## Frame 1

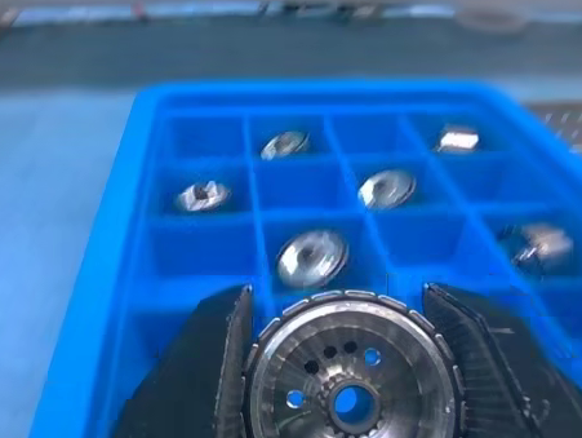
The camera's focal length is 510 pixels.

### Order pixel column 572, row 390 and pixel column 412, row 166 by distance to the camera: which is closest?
pixel column 572, row 390

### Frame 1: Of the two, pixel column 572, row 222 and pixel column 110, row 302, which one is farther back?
pixel column 572, row 222

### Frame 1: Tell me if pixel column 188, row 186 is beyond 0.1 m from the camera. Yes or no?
yes

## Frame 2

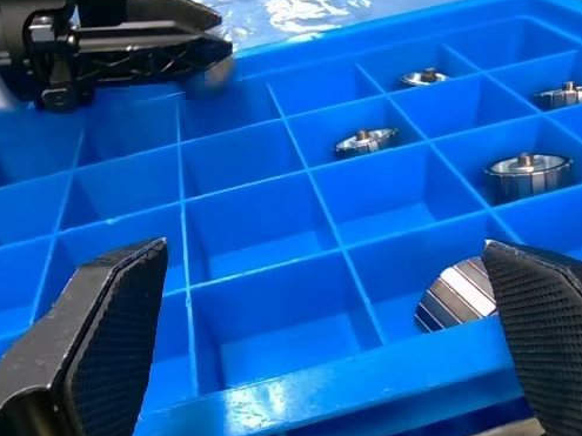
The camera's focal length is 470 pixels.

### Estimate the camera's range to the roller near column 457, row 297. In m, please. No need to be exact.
around 0.15 m

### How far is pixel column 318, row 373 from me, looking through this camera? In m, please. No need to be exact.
around 0.11 m

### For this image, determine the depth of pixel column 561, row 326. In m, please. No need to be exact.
around 0.08 m

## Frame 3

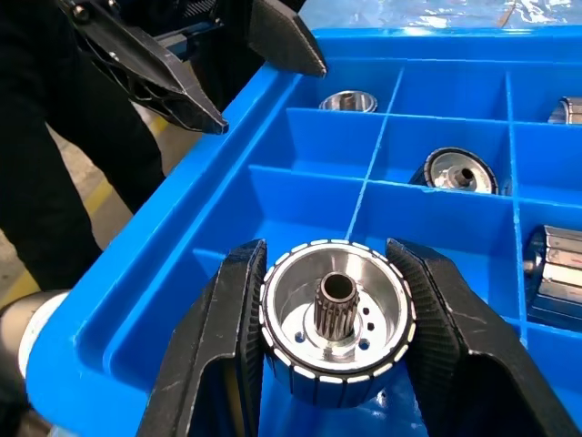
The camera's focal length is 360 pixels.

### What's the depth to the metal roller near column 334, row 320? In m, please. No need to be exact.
around 0.07 m

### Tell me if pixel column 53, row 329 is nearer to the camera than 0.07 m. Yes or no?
no

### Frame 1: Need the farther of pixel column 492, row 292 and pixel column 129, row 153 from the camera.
pixel column 129, row 153

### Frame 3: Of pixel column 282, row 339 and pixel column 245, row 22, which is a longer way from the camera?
pixel column 245, row 22

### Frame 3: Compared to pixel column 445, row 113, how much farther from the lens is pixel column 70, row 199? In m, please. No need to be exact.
around 0.49 m

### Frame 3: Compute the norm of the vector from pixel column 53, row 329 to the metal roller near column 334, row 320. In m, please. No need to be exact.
around 0.08 m

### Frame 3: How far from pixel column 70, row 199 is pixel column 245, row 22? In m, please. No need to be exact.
around 0.65 m

